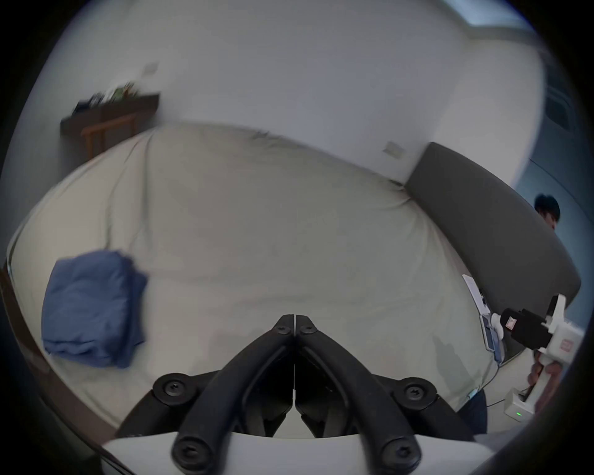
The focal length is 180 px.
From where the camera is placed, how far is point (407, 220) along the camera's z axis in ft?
2.48

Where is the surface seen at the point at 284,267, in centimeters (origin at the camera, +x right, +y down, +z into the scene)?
(-2.5, 5.6, 33.3)

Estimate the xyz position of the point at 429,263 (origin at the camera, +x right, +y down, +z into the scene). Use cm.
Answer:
(49.8, 9.3, 53.8)

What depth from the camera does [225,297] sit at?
0.820 feet

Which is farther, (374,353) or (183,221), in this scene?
(183,221)

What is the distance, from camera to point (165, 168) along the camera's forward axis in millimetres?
444

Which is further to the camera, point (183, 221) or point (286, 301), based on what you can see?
point (183, 221)

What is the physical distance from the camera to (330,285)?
1.101 feet

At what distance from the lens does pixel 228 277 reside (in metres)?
0.28

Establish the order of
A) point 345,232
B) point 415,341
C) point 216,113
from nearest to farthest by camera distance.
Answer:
point 415,341 < point 345,232 < point 216,113

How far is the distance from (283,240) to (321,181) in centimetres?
44.3

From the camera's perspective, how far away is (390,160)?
1.24 m

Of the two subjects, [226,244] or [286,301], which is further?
[226,244]

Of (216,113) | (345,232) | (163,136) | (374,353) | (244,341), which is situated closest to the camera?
(244,341)

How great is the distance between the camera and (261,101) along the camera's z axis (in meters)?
0.98

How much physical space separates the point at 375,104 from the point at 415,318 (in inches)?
53.54

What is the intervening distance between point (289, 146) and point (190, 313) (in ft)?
3.57

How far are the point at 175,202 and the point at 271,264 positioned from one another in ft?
0.92

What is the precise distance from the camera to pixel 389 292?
14.61 inches

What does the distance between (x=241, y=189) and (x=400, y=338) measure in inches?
21.48

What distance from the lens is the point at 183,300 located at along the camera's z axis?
0.22 meters

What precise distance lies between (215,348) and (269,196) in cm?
40.9

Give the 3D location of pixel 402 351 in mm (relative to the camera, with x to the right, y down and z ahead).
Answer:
(208, 225, 263)
